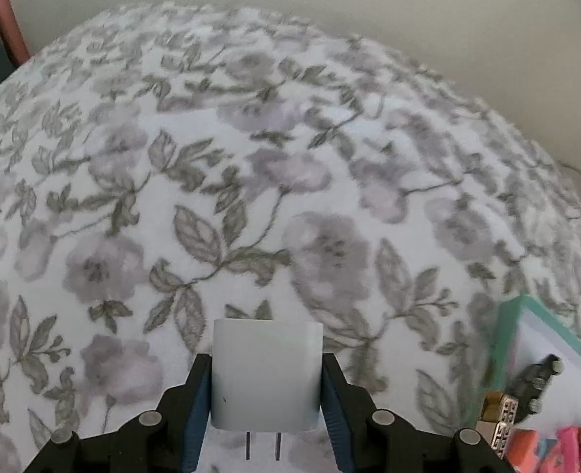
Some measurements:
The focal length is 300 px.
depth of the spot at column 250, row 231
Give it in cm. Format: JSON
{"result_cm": 21.8}
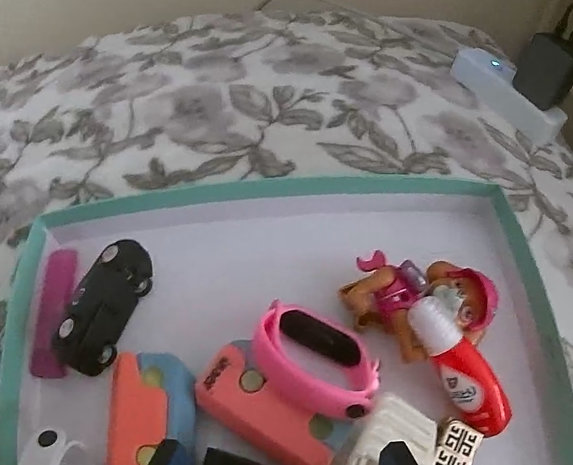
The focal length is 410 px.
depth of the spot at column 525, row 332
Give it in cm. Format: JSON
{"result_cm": 20.8}
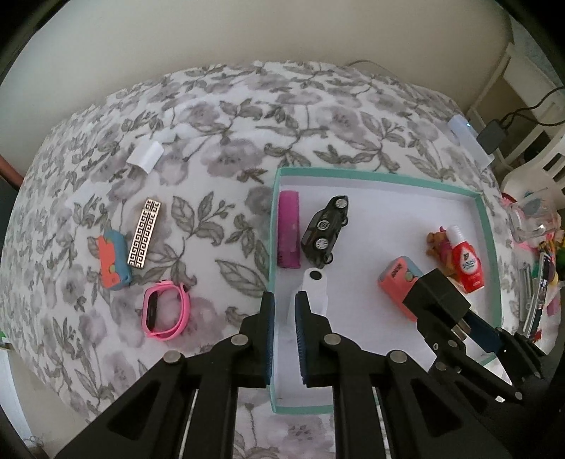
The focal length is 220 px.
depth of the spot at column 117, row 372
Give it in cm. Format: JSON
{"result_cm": 17.1}
